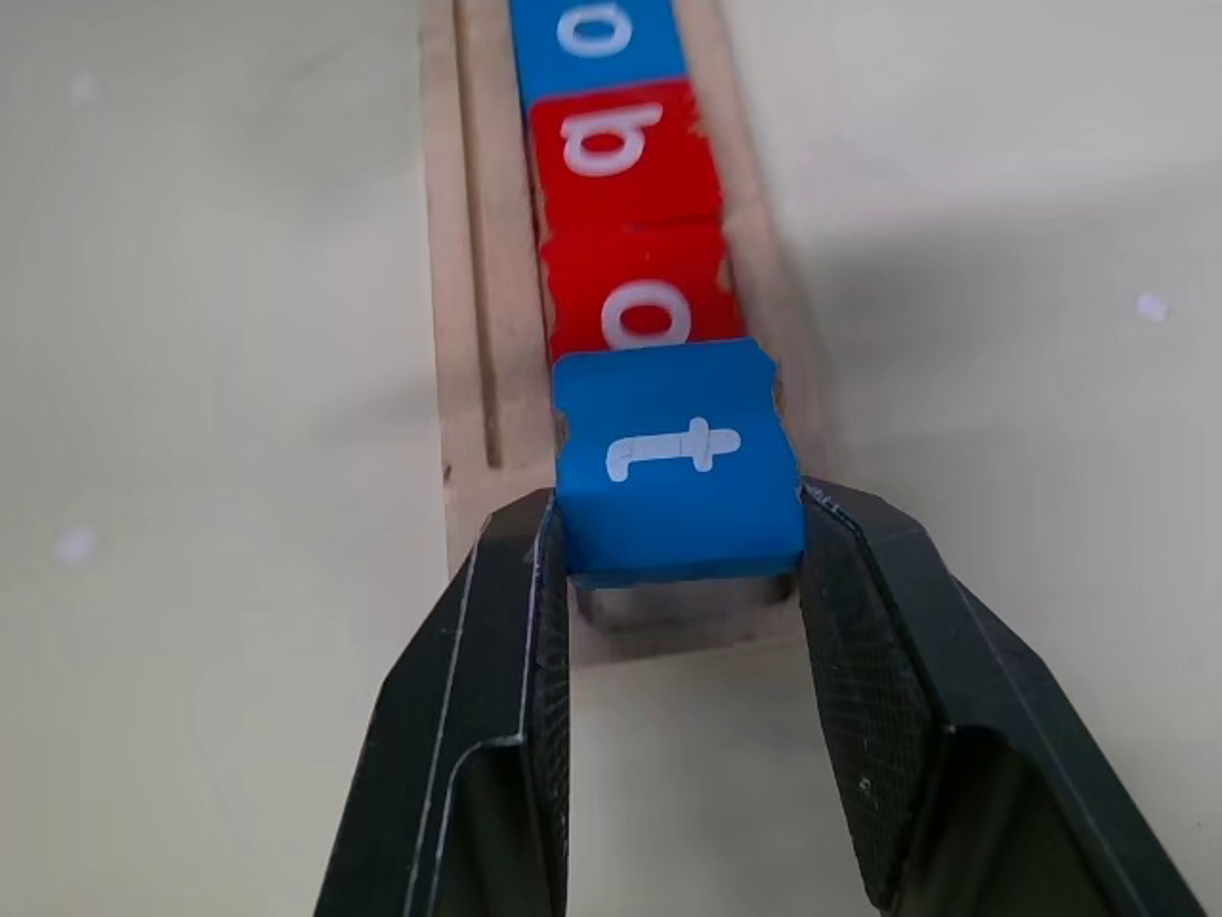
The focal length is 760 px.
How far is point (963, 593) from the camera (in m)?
0.07
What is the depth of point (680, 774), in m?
0.09
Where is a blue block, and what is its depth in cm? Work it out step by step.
Pixel: (676, 467)
Edge pixels: (558, 473), (794, 453)
Span in pixels = √((794 - 558)² + (473 - 453)²) = 237 px
Physical span ≈ 3.0 cm
Depth = focal length × physical span / span in pixels = 760 × 3.0 / 237 = 9.6 cm
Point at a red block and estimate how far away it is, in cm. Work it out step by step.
Pixel: (621, 153)
Edge pixels: (534, 168), (709, 147)
Span in pixels = √((709 - 534)² + (168 - 147)²) = 176 px
Physical span ≈ 3.2 cm
Depth = focal length × physical span / span in pixels = 760 × 3.2 / 176 = 13.8 cm
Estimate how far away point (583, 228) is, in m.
0.13
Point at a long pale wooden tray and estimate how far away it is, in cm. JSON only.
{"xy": [489, 325], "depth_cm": 13.0}
